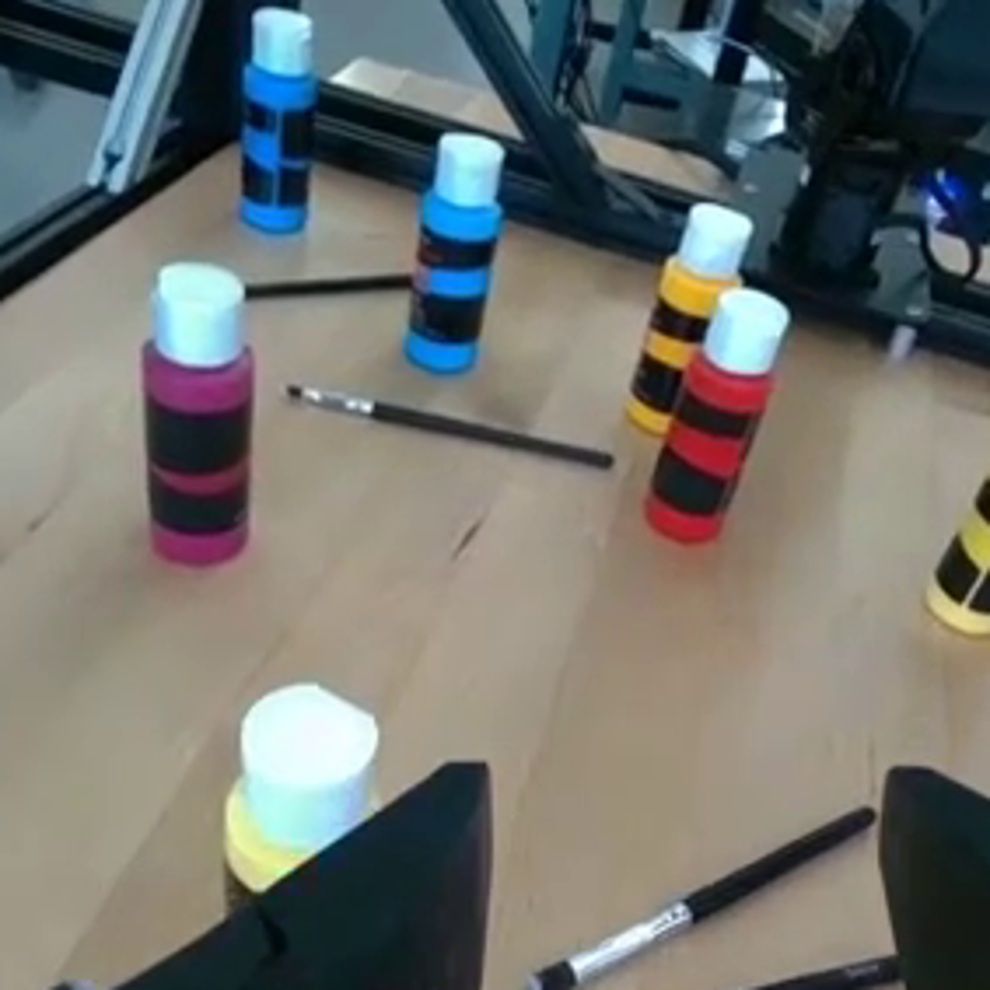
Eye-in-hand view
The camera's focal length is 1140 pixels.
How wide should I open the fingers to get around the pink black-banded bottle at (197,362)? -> about 3.1 centimeters
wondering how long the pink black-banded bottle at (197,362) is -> about 10.2 centimeters
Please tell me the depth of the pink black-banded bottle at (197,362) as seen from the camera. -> about 34.6 centimeters
